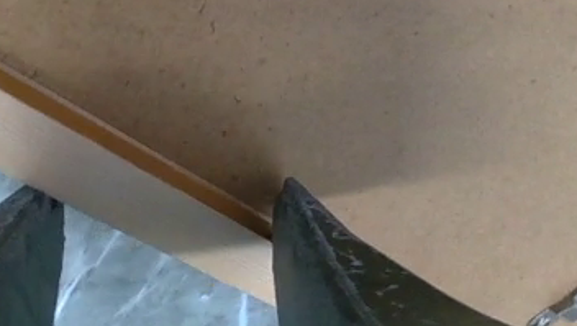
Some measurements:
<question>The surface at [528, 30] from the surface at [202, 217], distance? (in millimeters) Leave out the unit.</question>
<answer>77</answer>
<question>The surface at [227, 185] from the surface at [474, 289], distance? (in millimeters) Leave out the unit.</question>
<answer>79</answer>
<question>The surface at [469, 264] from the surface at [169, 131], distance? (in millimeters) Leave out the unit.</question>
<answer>89</answer>
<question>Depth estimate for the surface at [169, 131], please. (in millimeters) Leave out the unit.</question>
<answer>140</answer>
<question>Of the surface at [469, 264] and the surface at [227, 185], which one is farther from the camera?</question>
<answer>surface at [469, 264]</answer>
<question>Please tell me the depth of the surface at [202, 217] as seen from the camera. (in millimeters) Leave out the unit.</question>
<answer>151</answer>
